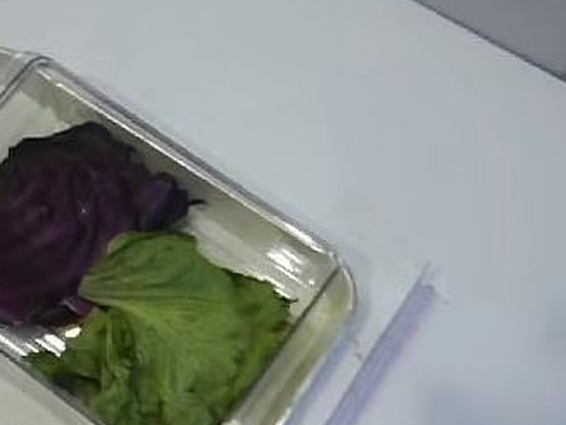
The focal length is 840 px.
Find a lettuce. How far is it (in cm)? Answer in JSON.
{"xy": [175, 337], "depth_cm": 40.2}
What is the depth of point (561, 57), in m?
0.471
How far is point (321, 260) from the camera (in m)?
0.439
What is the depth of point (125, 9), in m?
0.504
